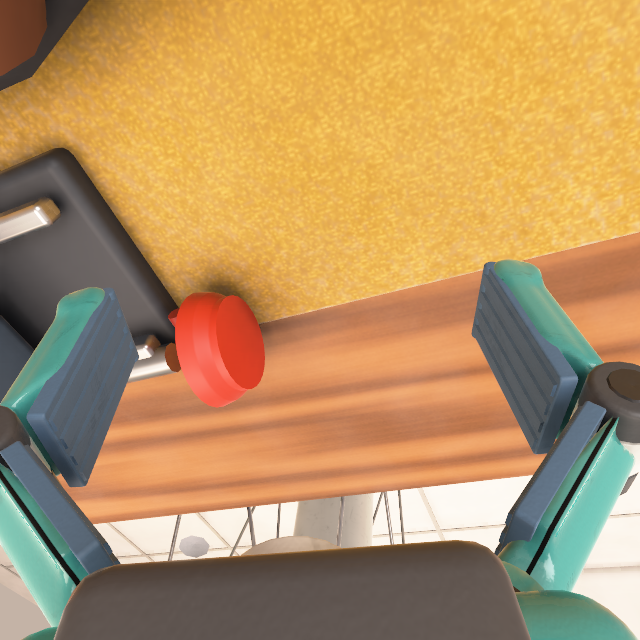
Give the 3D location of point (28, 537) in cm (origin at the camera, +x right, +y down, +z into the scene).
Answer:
(-4.7, 3.5, 8.0)

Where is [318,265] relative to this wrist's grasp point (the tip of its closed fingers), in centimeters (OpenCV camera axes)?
(0.4, -2.4, 10.5)

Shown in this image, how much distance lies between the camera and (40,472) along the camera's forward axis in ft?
0.274

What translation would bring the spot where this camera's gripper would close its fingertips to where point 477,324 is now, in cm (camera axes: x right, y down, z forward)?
(4.9, 0.4, 0.1)

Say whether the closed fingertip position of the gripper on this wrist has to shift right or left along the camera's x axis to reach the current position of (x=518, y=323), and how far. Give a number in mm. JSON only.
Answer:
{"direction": "right", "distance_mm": 50}

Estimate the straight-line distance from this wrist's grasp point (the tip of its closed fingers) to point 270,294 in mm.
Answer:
122

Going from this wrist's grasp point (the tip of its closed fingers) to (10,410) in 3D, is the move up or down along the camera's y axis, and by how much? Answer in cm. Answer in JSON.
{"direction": "down", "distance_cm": 2.0}

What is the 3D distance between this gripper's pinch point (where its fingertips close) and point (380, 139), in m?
0.099

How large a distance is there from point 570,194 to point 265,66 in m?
0.134

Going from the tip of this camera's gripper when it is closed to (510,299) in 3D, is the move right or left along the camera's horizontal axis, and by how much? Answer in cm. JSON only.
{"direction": "right", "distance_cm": 5.0}

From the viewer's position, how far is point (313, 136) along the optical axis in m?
0.202

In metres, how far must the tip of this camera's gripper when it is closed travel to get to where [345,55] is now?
0.106

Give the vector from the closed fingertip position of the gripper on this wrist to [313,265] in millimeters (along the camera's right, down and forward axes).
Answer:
(2, -24, 106)

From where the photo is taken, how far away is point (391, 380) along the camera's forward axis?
0.967 feet

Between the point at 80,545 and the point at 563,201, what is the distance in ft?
0.690

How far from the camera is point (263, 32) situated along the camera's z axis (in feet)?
0.590

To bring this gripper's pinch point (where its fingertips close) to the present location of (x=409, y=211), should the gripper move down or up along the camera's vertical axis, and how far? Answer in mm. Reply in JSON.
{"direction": "up", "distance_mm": 45}

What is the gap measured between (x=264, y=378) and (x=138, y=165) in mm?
144

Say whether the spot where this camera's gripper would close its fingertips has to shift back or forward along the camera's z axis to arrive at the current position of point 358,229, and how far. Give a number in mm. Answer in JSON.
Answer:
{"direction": "forward", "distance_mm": 90}

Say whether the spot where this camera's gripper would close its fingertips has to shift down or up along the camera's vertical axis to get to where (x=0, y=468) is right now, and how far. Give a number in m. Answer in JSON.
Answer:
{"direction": "down", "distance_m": 0.029}
